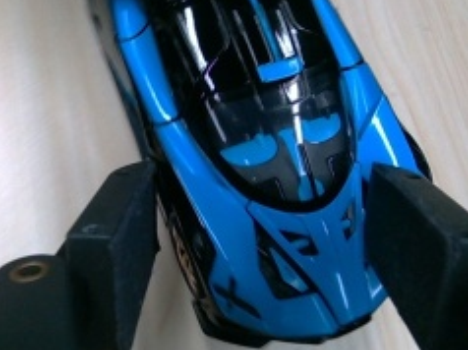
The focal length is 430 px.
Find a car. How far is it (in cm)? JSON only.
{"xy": [262, 116], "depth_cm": 8.6}
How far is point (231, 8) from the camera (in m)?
0.087
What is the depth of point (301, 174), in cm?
8.7
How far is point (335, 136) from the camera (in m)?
0.089
